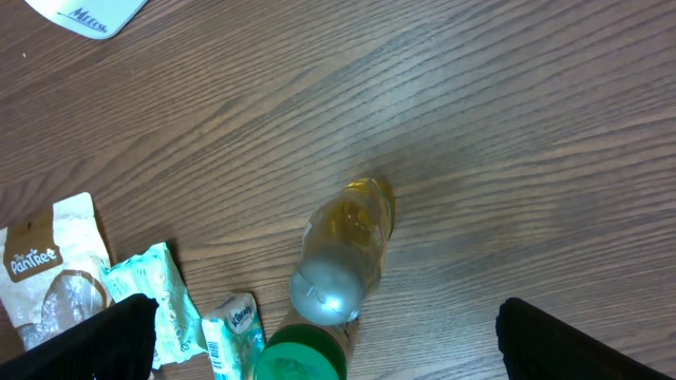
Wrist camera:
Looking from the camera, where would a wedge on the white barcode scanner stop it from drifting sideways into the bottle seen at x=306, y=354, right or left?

right

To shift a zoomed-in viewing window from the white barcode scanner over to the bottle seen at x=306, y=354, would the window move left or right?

right

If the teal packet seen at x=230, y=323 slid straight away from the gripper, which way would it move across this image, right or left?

left

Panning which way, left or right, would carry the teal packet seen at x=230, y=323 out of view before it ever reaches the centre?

right

